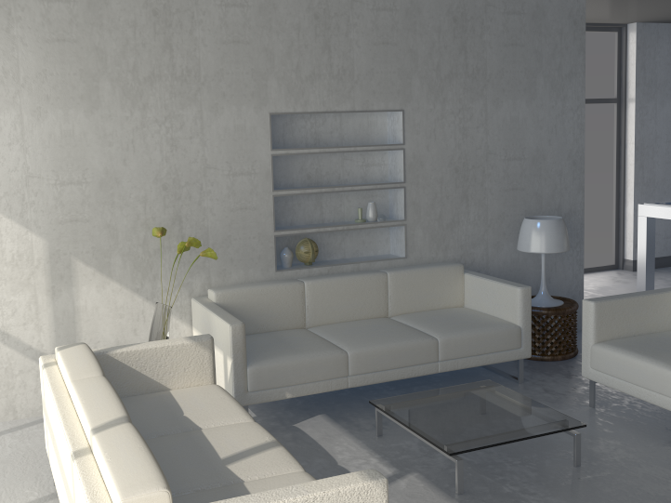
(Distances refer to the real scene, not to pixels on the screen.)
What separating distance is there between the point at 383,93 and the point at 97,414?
3.20 meters

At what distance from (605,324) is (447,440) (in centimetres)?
137

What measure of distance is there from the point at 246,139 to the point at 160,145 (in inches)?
20.8

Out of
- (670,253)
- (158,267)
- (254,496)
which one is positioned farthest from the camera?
(670,253)

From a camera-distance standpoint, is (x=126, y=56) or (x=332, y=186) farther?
(x=332, y=186)

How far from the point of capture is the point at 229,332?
4.23m

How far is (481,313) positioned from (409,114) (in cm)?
138

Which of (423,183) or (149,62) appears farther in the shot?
(423,183)

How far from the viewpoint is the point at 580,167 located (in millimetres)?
6035

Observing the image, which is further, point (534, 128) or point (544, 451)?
point (534, 128)

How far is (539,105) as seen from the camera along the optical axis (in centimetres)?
582

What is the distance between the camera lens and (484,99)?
5.63 m

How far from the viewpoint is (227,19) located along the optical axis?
483cm

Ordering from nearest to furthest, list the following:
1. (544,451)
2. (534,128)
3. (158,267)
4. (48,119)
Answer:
(544,451) → (48,119) → (158,267) → (534,128)

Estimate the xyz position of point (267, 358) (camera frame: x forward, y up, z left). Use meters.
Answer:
(4.36, -0.56, 0.36)

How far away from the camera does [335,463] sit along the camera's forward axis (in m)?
3.92

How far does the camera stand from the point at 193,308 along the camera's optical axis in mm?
4882

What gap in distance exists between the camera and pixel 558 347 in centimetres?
546

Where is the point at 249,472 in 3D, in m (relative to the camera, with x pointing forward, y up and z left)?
(2.94, -0.78, 0.30)

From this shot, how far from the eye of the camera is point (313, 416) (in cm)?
457

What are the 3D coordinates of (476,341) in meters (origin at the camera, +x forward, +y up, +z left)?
(4.82, -0.52, -0.82)

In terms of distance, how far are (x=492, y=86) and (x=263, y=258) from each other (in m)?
1.99

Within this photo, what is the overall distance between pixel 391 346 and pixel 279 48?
6.29 ft
